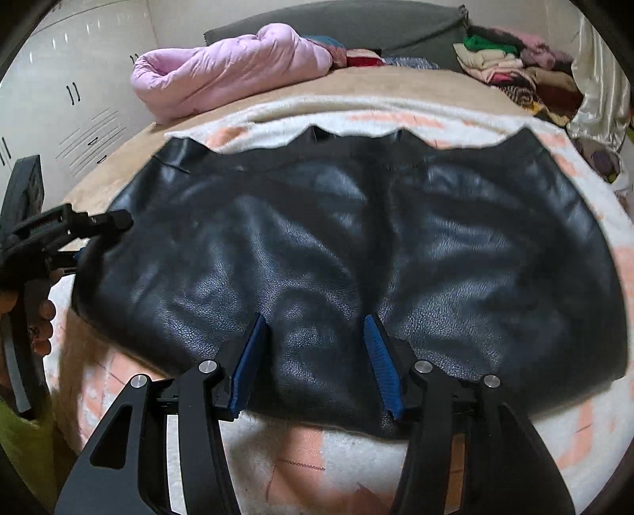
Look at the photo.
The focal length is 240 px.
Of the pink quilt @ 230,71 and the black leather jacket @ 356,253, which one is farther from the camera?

pink quilt

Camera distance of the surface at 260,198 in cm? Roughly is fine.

16

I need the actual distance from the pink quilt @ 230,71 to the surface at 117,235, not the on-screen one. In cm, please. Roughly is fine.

88

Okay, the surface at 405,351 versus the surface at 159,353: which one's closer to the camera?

surface at 405,351

